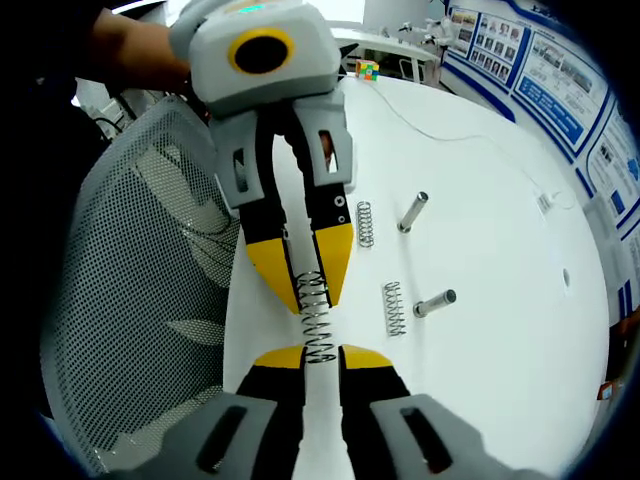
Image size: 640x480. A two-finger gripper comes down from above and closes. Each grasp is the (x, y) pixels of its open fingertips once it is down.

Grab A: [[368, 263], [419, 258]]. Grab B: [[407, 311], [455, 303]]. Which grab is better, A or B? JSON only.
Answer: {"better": "B", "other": "misses"}

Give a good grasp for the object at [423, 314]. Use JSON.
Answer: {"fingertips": [[427, 276], [438, 333]]}

